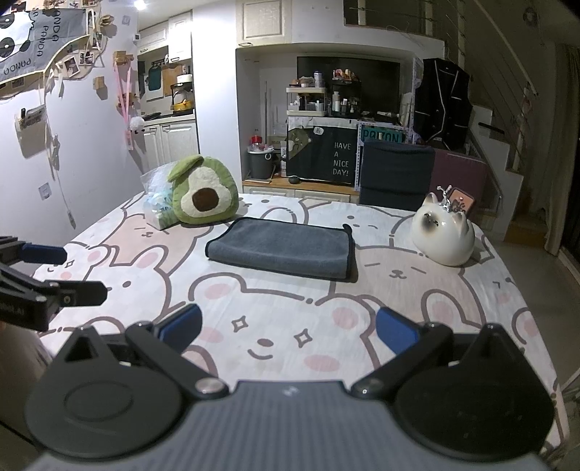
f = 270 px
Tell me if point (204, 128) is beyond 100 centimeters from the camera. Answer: Yep.
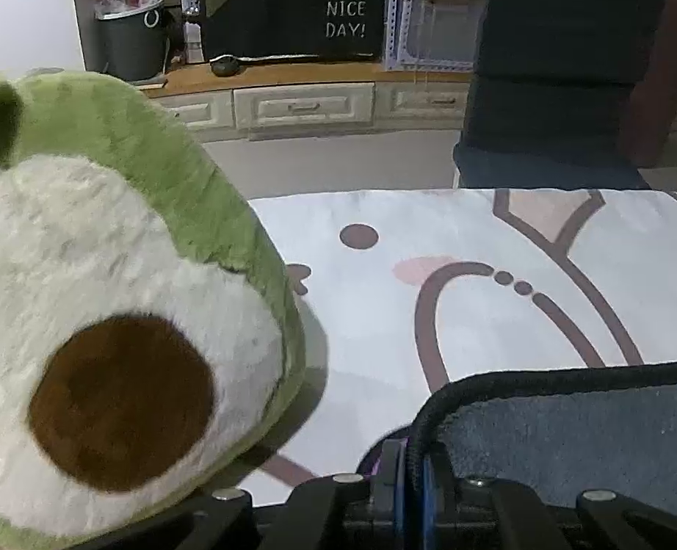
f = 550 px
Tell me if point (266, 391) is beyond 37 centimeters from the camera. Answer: Nope.
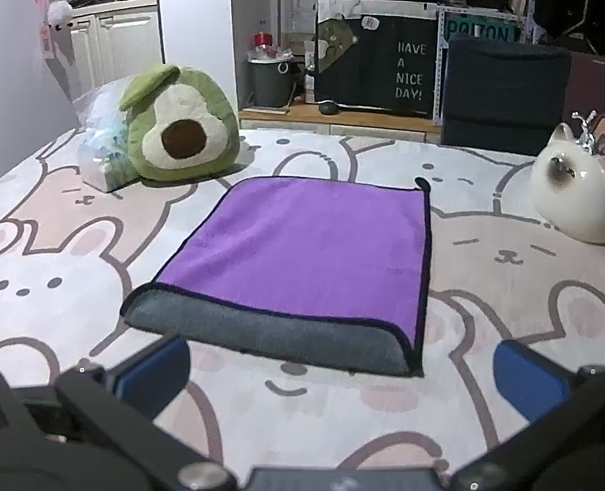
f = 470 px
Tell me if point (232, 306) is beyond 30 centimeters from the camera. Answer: Yep.
